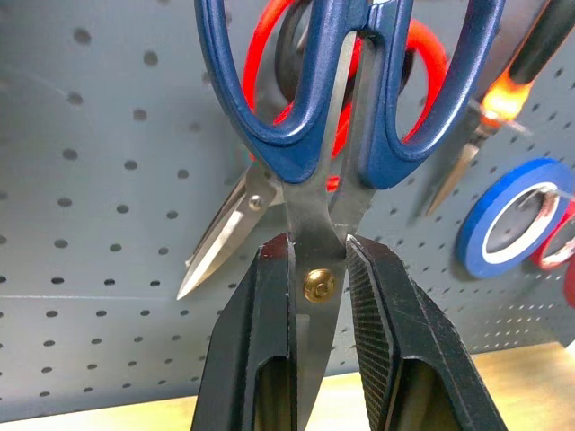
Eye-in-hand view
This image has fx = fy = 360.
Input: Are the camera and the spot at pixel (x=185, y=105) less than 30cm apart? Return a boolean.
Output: True
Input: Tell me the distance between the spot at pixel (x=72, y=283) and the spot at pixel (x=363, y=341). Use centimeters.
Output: 17.5cm.
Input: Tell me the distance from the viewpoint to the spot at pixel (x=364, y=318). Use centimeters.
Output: 8.1cm.
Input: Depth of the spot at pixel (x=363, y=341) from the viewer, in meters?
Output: 0.082m.
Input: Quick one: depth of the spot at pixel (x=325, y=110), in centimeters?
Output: 8.3cm.
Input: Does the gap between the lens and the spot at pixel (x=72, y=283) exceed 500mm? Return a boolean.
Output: False
